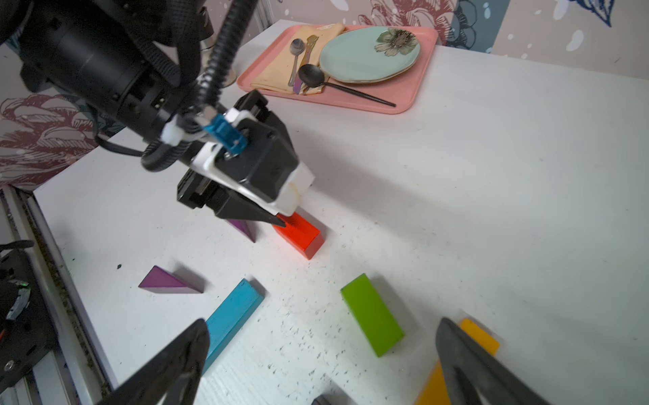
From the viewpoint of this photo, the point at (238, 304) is 24 centimetres away.
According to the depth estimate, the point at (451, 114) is 36 centimetres from the camera.
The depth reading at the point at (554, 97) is 35 centimetres.
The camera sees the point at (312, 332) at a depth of 23 centimetres.
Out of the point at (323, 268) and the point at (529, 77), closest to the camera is the point at (323, 268).
